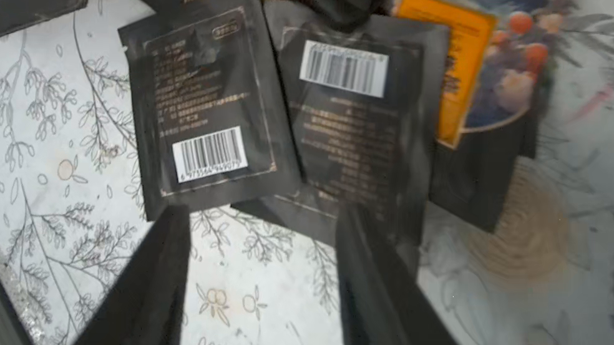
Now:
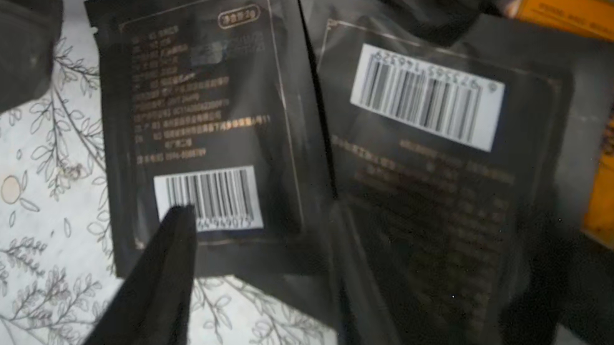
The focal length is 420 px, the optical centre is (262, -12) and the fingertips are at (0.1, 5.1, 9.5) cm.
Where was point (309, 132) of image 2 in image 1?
[275, 100]
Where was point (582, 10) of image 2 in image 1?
[430, 8]
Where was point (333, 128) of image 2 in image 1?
[289, 96]
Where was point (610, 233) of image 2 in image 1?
[451, 138]
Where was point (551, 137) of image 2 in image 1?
[415, 85]
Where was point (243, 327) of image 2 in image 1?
[237, 243]
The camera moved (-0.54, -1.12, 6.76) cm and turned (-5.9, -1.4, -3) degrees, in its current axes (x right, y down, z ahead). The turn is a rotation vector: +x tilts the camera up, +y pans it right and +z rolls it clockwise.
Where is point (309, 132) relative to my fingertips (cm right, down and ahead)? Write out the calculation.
In image 1: (275, 100)
Lens distortion: small
Corrected for the turn = (275, 100) rotated by (5.9, 1.4, 3) degrees = (280, 56)
Disparity in y = 56 - 132 = -76 px
Pixels from centre = 56 - (-12) = 68 px
Depth = (focal length * move down - pixels from centre * move ahead) / disparity = (420 * (-1.12) - 68 * 6.76) / (-76) = (-470.4 - 459.68) / (-76) = -930.08 / (-76) = 12.2 cm
Right of the camera ~ 1.4 cm
Down from the camera ~ 3.9 cm
Offset = (right, down, depth) - fingertips = (1.4, 3.9, 12.2) - (0.1, 5.1, 9.5) = (1.3, -1.2, 2.7) cm
If I closed now, would that point be between the fingertips? no
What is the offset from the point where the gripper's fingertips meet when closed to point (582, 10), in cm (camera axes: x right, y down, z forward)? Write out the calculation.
In image 1: (430, 8)
Lens distortion: small
Corrected for the turn = (430, 8) rotated by (5.9, 1.4, 3) degrees = (442, -26)
Disparity in x = 442 - 582 = -140 px
Pixels from centre = 442 - 262 = 180 px
Depth = (focal length * move right - pixels from centre * move ahead) / disparity = (420 * (-0.54) - 180 * 6.76) / (-140) = (-226.8 - 1216.8) / (-140) = -1443.6 / (-140) = 10.3 cm
Right of the camera = (x - centre x) * depth / focal length = (582 - 262) * 10.3 / 420 = 7.8 cm
Down from the camera = (y - centre y) * depth / focal length = (10 - (-12)) * 10.3 / 420 = 0.5 cm
Offset = (right, down, depth) - fingertips = (7.8, 0.5, 10.3) - (0.1, 5.1, 9.5) = (7.7, -4.6, 0.8) cm
If I closed now, would that point be between the fingertips? no
